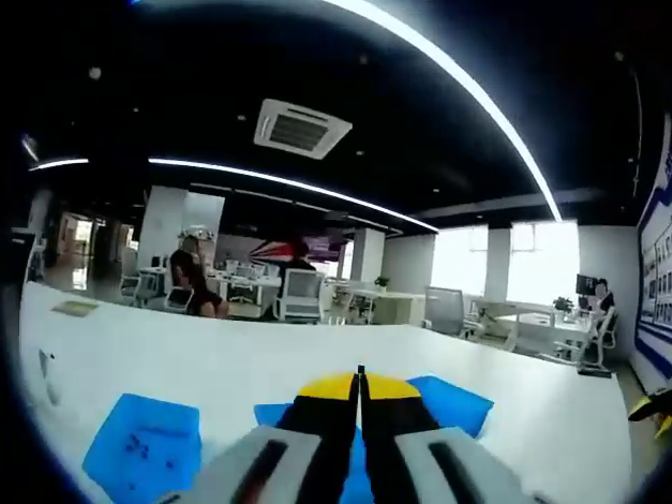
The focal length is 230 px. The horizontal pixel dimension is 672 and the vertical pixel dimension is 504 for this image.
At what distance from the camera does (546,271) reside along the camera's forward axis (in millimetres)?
2840

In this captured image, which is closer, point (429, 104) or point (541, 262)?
point (429, 104)

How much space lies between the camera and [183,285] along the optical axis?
2.084 metres

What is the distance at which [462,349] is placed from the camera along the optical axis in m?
0.711

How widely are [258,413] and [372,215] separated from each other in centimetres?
472.4

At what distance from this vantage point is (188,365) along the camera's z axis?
370 millimetres

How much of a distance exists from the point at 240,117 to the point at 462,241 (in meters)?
4.738

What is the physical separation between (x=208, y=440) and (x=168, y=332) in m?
0.469

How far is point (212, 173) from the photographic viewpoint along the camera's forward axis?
334.1 cm

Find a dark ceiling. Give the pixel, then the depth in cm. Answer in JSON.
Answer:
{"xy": [445, 112], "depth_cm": 170.2}

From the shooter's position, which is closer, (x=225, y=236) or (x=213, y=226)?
(x=213, y=226)

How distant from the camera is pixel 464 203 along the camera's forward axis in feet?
11.880

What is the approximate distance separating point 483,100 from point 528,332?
2.008 m

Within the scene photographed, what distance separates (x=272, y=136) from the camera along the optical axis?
2253 mm

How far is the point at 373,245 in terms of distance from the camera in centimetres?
505.3

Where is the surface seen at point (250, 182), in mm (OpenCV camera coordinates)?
(-1555, -1263, 3755)

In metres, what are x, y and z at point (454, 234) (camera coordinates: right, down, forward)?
(2.680, -0.442, 4.618)
